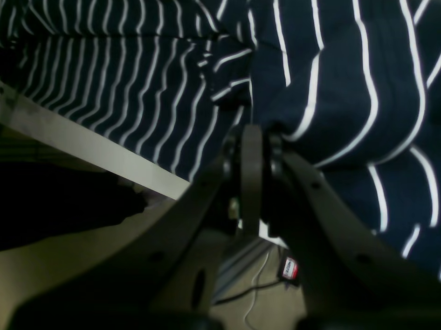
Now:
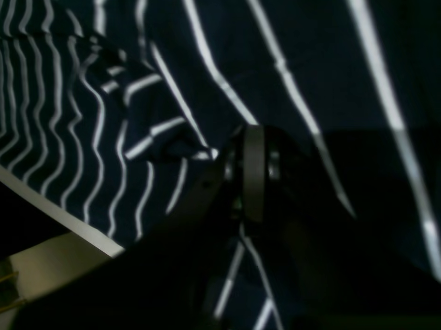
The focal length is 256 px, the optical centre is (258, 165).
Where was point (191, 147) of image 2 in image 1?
[248, 96]
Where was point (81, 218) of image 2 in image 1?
[151, 159]
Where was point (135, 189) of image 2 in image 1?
[200, 131]
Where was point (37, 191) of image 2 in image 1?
[117, 142]
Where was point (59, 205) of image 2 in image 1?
[134, 150]
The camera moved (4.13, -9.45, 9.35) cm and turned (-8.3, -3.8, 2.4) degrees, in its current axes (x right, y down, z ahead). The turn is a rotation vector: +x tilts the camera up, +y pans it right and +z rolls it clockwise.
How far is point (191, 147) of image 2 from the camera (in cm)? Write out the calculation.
In image 1: (248, 96)
Lens distortion: small
Without the rotation = (248, 96) rotated by (8.3, 3.8, -2.4) degrees = (261, 55)
Shift in y = 55 - 147 = -92 px
Pixels from centre = 55 - 165 = -110 px
Depth = (focal length * move down - pixels from centre * move ahead) / shift = (256 * (-9.45) - (-110) * 9.35) / (-92) = (-2419.2 - (-1028.5)) / (-92) = -1390.7 / (-92) = 15.1 cm
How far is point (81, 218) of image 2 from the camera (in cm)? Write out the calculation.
In image 1: (151, 159)
Lens distortion: small
Without the rotation = (151, 159) rotated by (8.3, 3.8, -2.4) degrees = (168, 126)
Shift in y = 126 - 218 = -92 px
Pixels from centre = 126 - 165 = -39 px
Depth = (focal length * move down - pixels from centre * move ahead) / shift = (256 * (-9.45) - (-39) * 9.35) / (-92) = (-2419.2 - (-364.65)) / (-92) = -2054.55 / (-92) = 22.3 cm
